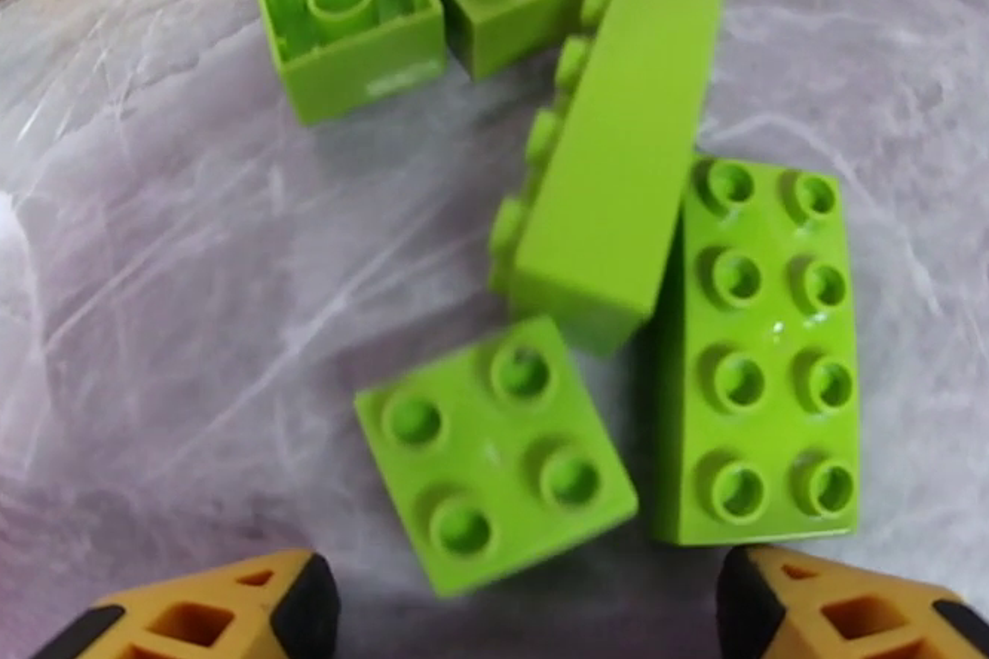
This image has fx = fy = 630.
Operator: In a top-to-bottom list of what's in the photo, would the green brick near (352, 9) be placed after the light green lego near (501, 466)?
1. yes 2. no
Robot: 2. no
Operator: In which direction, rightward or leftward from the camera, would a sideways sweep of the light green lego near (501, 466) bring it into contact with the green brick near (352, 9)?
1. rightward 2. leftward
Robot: 2. leftward
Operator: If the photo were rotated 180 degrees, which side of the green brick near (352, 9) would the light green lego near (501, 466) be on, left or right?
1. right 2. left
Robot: 2. left
